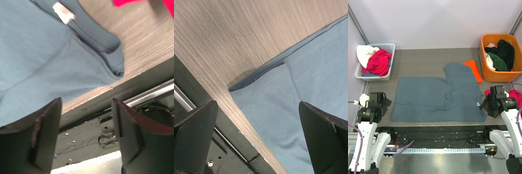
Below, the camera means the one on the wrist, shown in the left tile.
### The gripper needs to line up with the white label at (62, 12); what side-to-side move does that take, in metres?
It's 0.036 metres left.

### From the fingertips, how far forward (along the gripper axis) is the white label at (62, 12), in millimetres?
Something like 126 millimetres.

